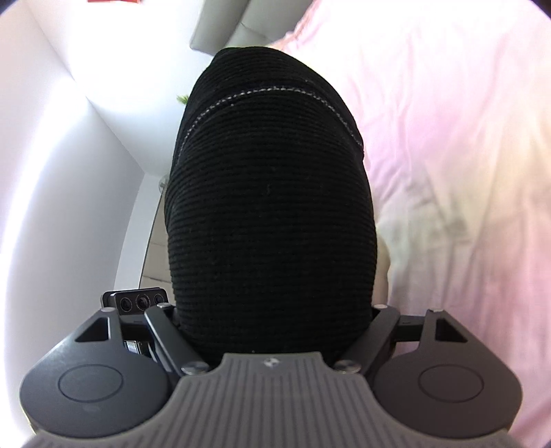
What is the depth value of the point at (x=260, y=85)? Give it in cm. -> 8 cm.
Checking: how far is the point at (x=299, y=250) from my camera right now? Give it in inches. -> 3 in.
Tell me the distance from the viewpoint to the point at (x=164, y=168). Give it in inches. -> 110 in.
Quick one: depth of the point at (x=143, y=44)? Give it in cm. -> 119 cm.
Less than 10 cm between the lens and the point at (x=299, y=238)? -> Yes.
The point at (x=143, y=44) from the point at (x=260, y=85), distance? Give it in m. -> 1.83 m.
